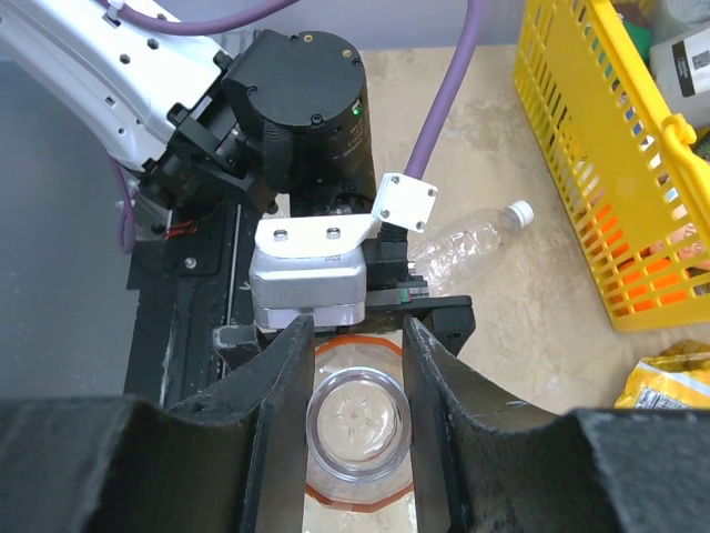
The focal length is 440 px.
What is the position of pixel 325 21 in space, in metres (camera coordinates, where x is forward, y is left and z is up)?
(0.646, 0.057, 0.375)

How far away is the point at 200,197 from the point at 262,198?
0.876 feet

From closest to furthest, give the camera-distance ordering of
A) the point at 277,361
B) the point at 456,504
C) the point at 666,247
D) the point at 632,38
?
1. the point at 456,504
2. the point at 277,361
3. the point at 666,247
4. the point at 632,38

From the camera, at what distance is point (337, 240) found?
0.16 m

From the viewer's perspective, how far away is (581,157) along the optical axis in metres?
0.47

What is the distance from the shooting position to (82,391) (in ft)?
1.65

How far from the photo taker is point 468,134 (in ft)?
1.96

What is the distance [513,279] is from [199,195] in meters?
0.39

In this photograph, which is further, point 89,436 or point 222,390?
point 222,390

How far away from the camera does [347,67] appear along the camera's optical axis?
19.8 cm

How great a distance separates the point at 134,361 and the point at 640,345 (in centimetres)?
59.0

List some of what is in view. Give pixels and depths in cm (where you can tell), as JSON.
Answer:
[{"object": "colourless bottle", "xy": [466, 243], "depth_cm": 54.7}, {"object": "whitish see-through bottle cap", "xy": [353, 426]}, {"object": "yellow snack packet", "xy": [666, 383], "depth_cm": 44.3}]

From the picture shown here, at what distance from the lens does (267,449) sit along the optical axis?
0.240 feet

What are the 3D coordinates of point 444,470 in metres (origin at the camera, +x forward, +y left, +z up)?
(0.074, -0.014, -0.034)

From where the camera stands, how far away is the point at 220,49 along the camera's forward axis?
0.27m

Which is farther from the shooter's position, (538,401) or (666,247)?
(538,401)

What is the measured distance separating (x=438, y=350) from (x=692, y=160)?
11.68 inches

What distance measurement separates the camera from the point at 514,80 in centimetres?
60.4
